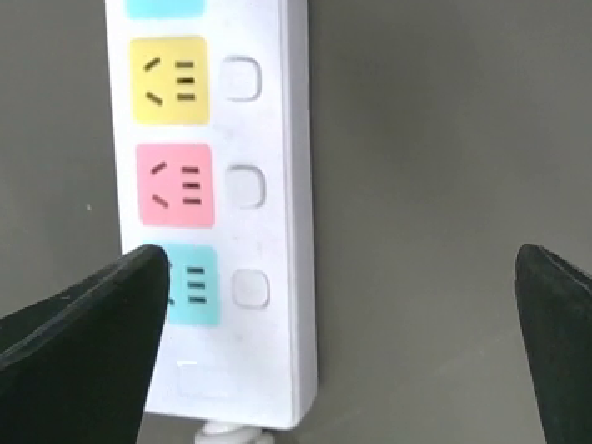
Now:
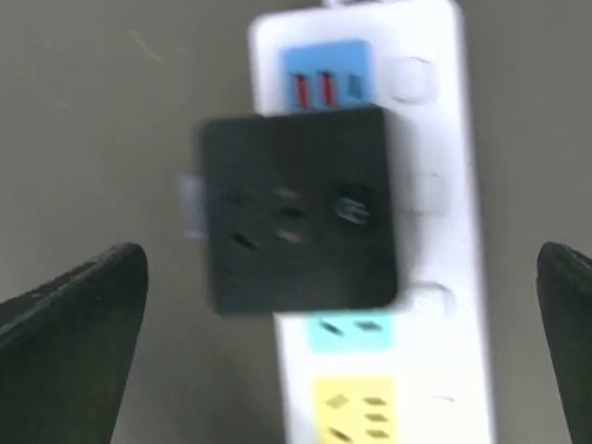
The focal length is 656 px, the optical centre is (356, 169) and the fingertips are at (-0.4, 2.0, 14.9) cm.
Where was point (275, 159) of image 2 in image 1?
out of view
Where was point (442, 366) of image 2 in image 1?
[248, 29]
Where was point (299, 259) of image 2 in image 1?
out of view
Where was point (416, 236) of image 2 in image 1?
out of view
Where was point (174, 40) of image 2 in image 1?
out of view
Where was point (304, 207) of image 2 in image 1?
out of view
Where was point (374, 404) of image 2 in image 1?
[185, 67]
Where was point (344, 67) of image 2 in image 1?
out of view
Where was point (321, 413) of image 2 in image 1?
[137, 77]
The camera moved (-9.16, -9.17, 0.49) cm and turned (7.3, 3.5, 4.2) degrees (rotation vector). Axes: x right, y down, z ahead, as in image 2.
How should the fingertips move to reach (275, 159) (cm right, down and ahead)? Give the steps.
In image 1: out of view, so can't triangulate
Depth ≈ 19.1 cm
Right of the camera = (x - centre x) · depth / focal length = (275 - 356) · 19.1 / 656 = -2.4 cm
Down from the camera = (y - centre y) · depth / focal length = (159 - 169) · 19.1 / 656 = -0.3 cm
Offset = (right, down, depth) - fingertips = (-2.4, -0.3, 19.1) - (-0.4, 2.0, 14.9) = (-2.0, -2.3, 4.2) cm
Would closing now pinch that exact spot? no
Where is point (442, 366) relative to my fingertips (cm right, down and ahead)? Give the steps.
In image 1: (248, 29)
Lens distortion: small
Without the rotation = (248, 29) rotated by (-7.3, -3.5, -4.2) degrees = (202, 123)
Parallax in y = 123 - 366 = -243 px
Pixels from centre = 123 - 169 = -46 px
Depth = (focal length · move down - pixels from centre · move ahead) / parallax = (656 · (-9.17) - (-46) · 0.49) / (-243) = (-6015.52 - (-22.54)) / (-243) = -5992.98 / (-243) = 24.7 cm
Right of the camera = (x - centre x) · depth / focal length = (442 - 356) · 24.7 / 656 = 3.2 cm
Down from the camera = (y - centre y) · depth / focal length = (366 - 169) · 24.7 / 656 = 7.4 cm
Offset = (right, down, depth) - fingertips = (3.2, 7.4, 24.7) - (-0.4, 2.0, 14.9) = (3.6, 5.4, 9.8) cm
Would closing now pinch that exact spot? no
